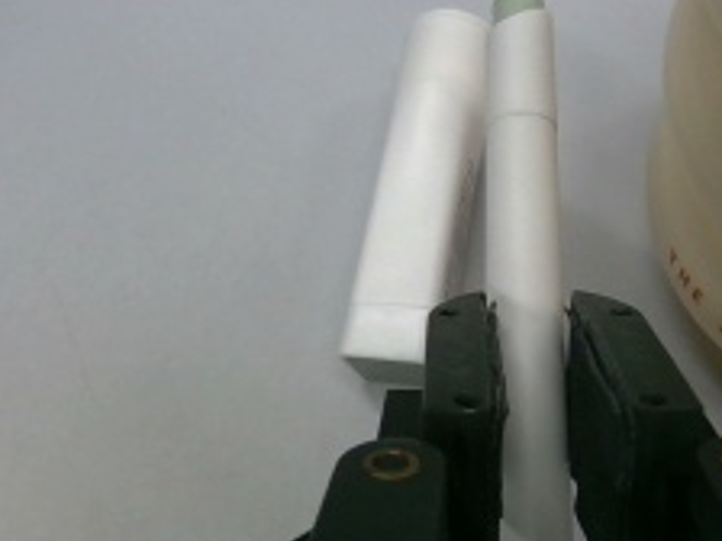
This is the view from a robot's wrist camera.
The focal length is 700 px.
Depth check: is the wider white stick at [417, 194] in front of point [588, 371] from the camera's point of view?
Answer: no
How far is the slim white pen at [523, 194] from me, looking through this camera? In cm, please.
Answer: 9.8 cm
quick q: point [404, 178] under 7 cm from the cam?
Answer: no
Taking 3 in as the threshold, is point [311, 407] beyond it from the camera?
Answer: yes
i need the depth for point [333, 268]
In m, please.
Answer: 0.174 m
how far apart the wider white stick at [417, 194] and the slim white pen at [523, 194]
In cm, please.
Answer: 5.7 cm
